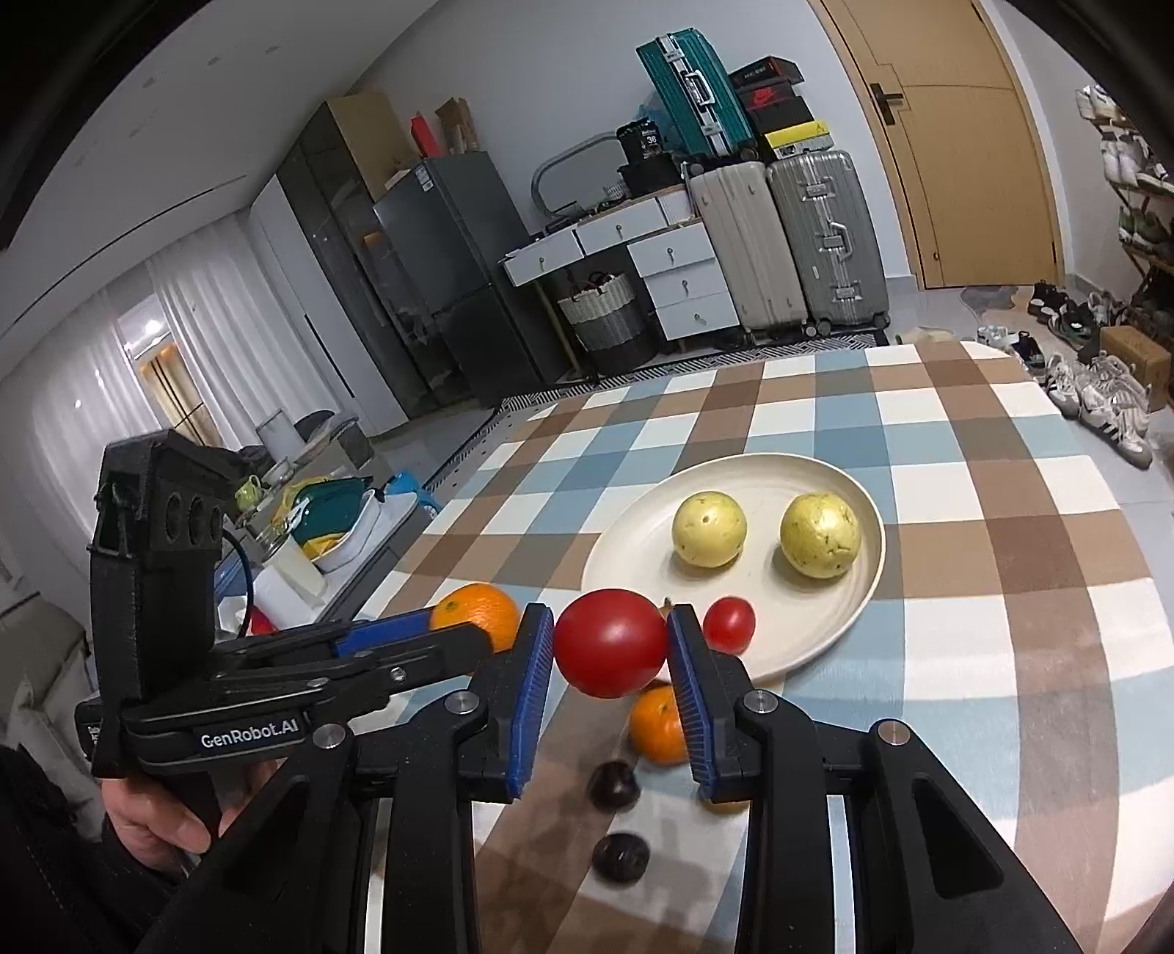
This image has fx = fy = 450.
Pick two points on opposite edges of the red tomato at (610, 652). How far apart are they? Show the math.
Real span ~ 2.9 cm
Edge pixels: (610, 589), (610, 697)
Apparent span = 697 - 589 = 108 px
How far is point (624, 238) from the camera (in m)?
1.741
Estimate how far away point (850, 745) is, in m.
0.067
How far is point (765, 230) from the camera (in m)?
1.481
